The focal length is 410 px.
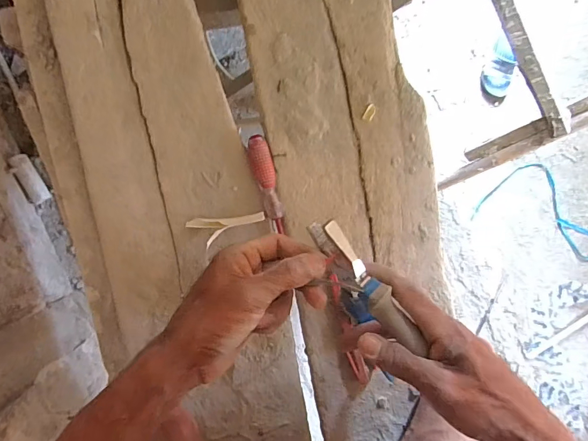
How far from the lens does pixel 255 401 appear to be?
0.447 m

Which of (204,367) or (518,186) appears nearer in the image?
(204,367)

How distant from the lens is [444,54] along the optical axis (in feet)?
5.128

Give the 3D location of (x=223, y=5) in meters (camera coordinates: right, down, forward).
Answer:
(-0.080, -0.243, 0.461)

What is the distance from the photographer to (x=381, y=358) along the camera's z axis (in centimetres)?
30.9

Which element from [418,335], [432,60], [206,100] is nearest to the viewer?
[418,335]

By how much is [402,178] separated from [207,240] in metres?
0.216

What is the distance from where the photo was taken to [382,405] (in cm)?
45.6

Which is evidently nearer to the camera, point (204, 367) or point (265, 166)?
point (204, 367)

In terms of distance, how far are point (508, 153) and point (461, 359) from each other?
1.214 m

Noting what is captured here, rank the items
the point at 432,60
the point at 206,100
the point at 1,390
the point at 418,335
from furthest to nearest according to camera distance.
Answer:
1. the point at 432,60
2. the point at 1,390
3. the point at 206,100
4. the point at 418,335

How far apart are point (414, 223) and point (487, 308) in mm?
1412

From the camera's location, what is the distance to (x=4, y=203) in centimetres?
135.6

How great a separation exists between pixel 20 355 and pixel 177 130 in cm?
111.6

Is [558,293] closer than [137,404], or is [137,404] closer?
[137,404]

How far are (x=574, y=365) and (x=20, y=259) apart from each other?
2.131 m

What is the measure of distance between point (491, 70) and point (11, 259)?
1.801 meters

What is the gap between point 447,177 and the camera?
1.422m

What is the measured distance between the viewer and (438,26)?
1.536 m

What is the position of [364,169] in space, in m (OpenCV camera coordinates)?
(0.075, -0.055, 0.435)

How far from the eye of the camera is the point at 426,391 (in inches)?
11.39

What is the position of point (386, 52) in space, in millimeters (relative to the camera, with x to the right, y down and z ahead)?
(97, -175, 425)

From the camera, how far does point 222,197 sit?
42.4 cm
